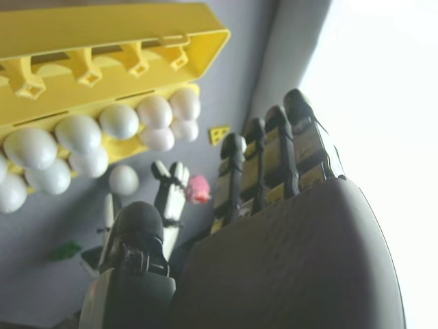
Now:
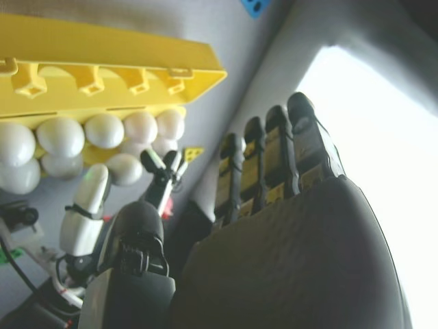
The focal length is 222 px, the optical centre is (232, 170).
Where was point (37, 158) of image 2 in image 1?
[64, 158]
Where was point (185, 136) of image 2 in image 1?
[206, 115]
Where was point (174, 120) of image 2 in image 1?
[188, 100]
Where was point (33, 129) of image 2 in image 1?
[51, 131]
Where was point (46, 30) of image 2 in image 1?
[25, 23]
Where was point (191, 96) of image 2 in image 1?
[201, 69]
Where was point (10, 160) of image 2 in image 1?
[36, 165]
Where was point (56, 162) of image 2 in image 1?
[81, 160]
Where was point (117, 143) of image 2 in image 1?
[133, 133]
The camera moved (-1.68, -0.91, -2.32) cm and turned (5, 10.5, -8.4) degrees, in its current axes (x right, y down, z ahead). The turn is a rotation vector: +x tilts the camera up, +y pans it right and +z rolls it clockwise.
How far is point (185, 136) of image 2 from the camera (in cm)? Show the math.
Match in image 1: (206, 115)
Lens distortion: small
With the camera's turn undone = (206, 115) rotated by (-5, -10.5, 8.4) degrees = (172, 127)
Parallax in x = 172 - 185 = -13 px
Pixels from centre = 172 - 232 = -60 px
Depth = (focal length * move right - pixels from centre * move ahead) / parallax = (222 * (-1.68) - (-60) * (-2.32)) / (-13) = (-372.96 - 139.2) / (-13) = -512.16 / (-13) = 39.4 cm
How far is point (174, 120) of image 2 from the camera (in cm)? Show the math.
Match in image 1: (188, 100)
Lens distortion: small
With the camera's turn undone = (188, 100) rotated by (-5, -10.5, 8.4) degrees = (155, 109)
Parallax in x = 155 - 174 = -19 px
Pixels from centre = 155 - 232 = -77 px
Depth = (focal length * move right - pixels from centre * move ahead) / parallax = (222 * (-1.68) - (-77) * (-2.32)) / (-19) = (-372.96 - 178.64) / (-19) = -551.6 / (-19) = 29.0 cm
